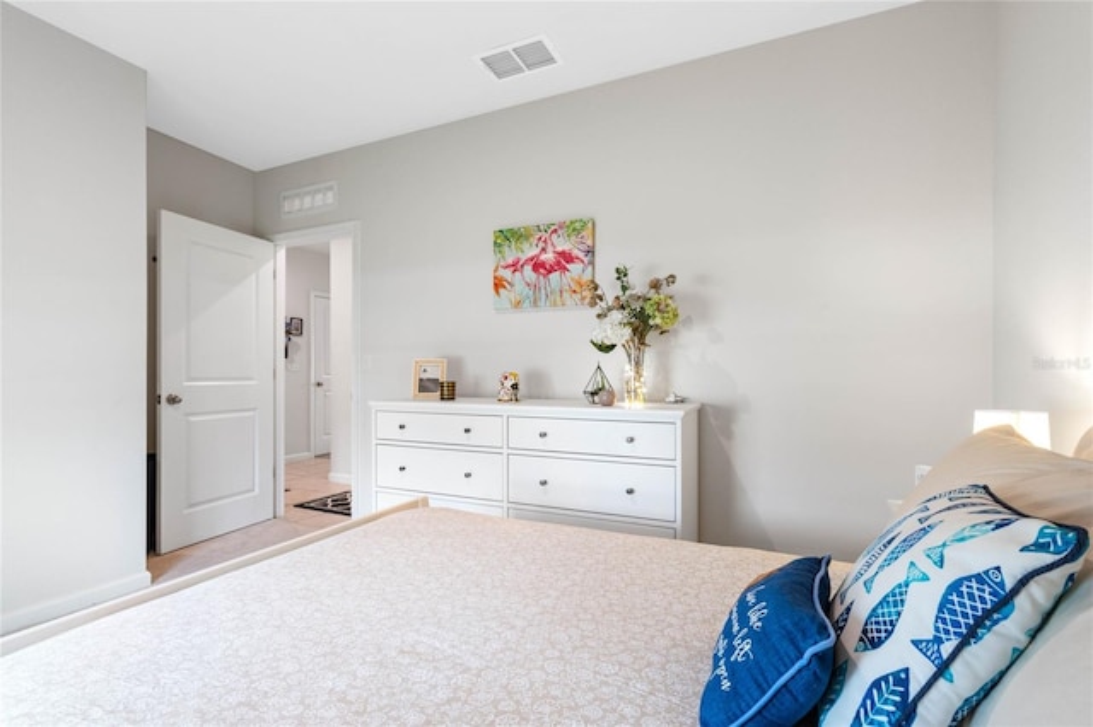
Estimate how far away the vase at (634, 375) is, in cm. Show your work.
Endpoints: (634, 335), (634, 406)
Physical size: about 36.1 cm
Apparent size = 406 - 335 = 71 px
Focal length: about 520 px
Depth = focal length * physical size / apparent size = 520 * 36.1 / 71 = 264.4 cm
